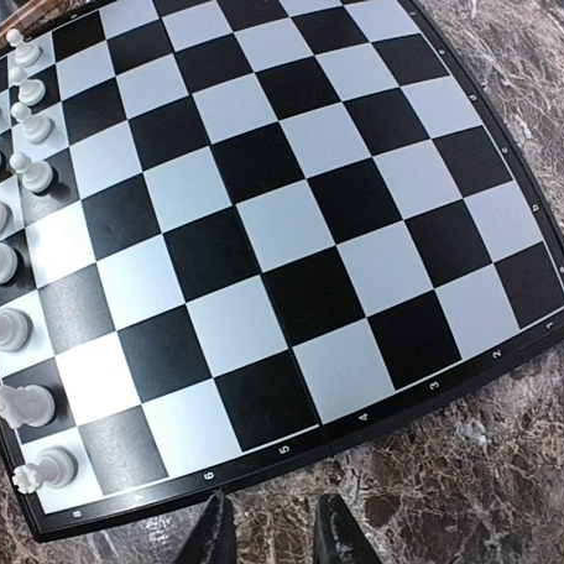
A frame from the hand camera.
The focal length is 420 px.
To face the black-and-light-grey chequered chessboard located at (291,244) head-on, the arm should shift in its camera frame up.
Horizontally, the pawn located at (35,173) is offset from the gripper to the left.
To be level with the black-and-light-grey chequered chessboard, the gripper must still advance 10.1cm.
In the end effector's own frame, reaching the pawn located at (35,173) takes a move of 11.1cm left, 6.6cm up and 11.5cm forward.
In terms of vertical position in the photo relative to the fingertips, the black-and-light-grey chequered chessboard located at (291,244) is further up.
